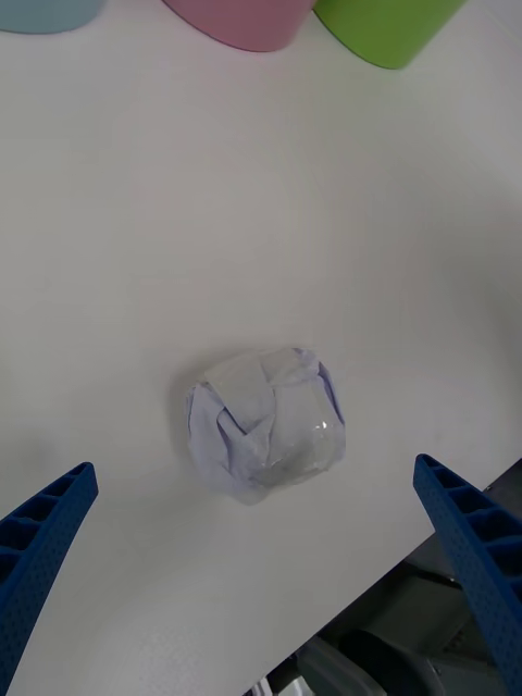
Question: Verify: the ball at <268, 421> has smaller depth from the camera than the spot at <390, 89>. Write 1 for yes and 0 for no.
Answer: 1

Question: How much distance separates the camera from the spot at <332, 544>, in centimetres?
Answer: Close to 25.6 cm.

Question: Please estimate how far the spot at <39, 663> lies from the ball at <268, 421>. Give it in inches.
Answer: roughly 5.6 in

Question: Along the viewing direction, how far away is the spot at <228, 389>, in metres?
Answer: Maybe 0.197 m.

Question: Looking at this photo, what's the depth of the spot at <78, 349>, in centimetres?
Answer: Estimated at 22.1 cm.

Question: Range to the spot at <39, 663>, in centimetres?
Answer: The camera is 18.0 cm from the spot at <39, 663>.

